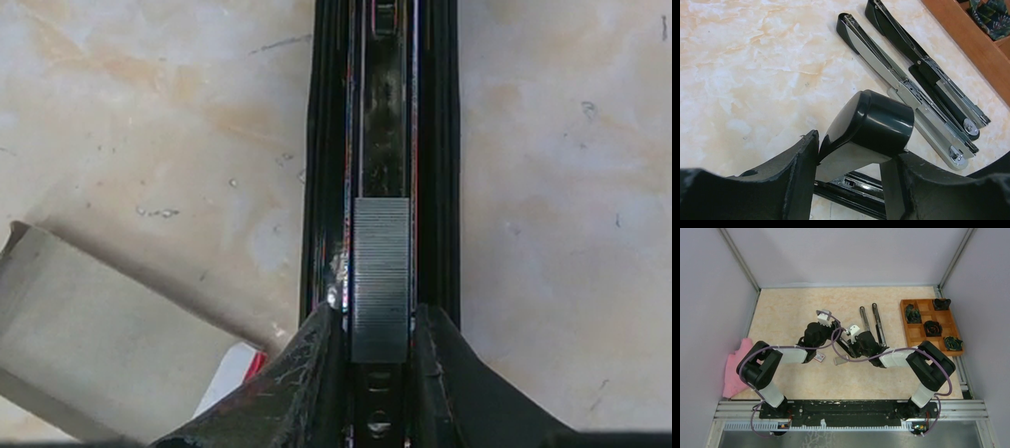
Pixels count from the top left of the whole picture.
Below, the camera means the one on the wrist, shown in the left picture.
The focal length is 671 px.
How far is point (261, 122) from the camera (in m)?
0.180
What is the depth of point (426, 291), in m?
0.150
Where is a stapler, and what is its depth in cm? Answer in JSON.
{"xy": [382, 55], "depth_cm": 14.8}
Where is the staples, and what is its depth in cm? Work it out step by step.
Position in the image: (382, 278)
Edge pixels: (381, 198), (381, 362)
Span in pixels = 362 - 198 = 164 px
True span ≈ 3.4 cm
Distance = focal length × true span / span in pixels = 671 × 3.4 / 164 = 13.9 cm
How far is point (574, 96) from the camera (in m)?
0.180
